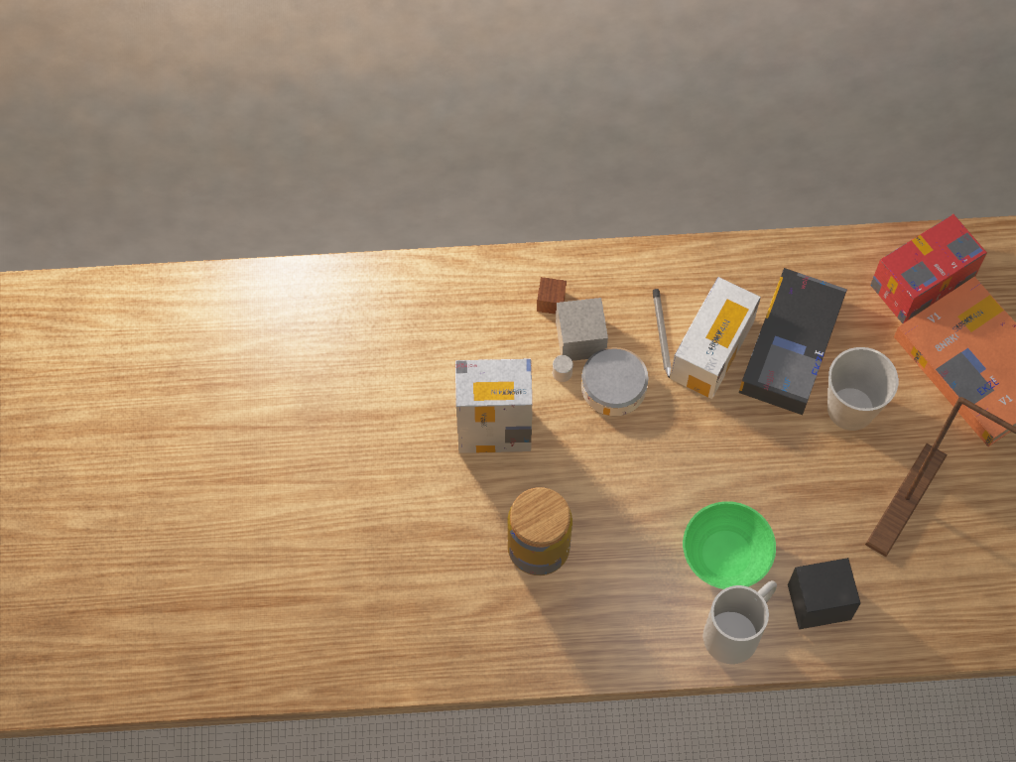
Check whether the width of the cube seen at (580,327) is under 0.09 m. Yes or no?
Yes.
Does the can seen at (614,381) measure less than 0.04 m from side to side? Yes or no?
No.
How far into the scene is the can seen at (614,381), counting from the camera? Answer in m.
About 2.4 m.
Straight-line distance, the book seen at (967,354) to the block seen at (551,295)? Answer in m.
About 0.5 m.
